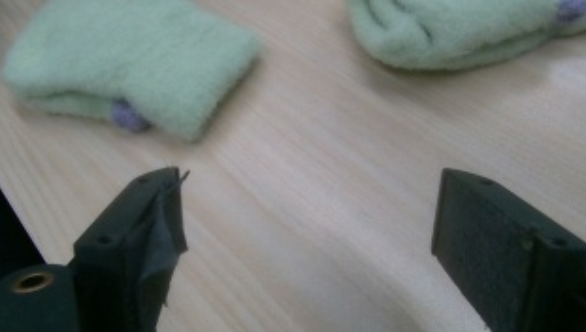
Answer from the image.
At what distance from the camera does the point at column 490, row 27 appear? A rough figure will do. 6 inches
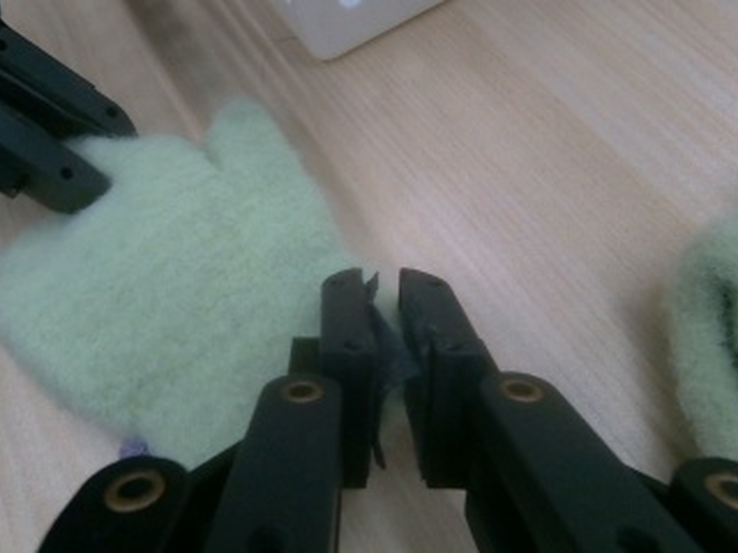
At what distance from the camera does the point at column 547, row 58 appear? A rough figure will do. 6 inches
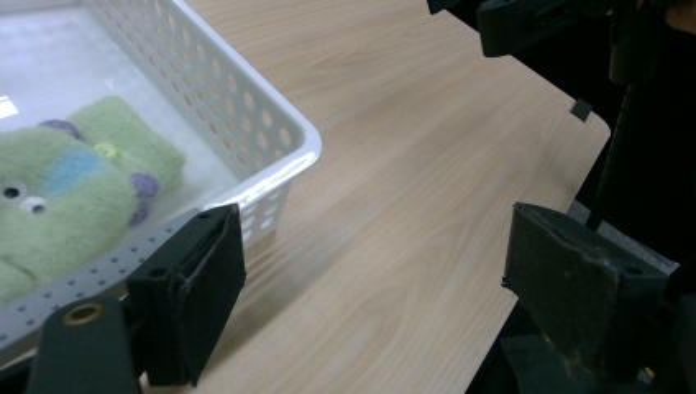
At what distance from the camera does the point at column 265, row 258 appear? A rough figure will do. 8 inches
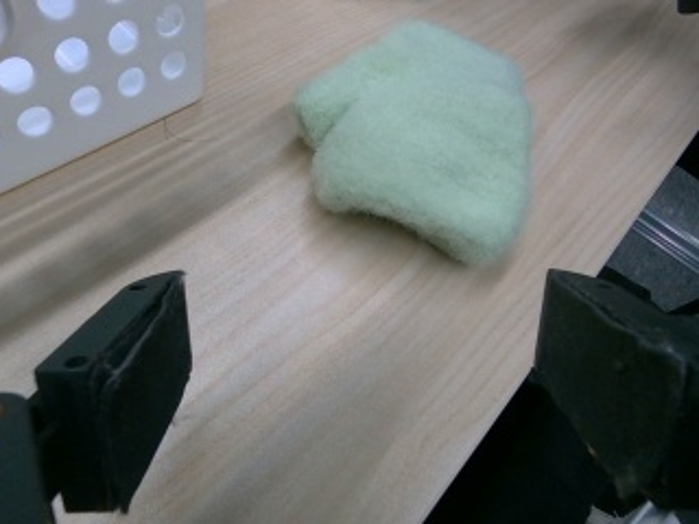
At what distance from the camera does the point at column 42, row 348 appear? A rough figure will do. 5 inches
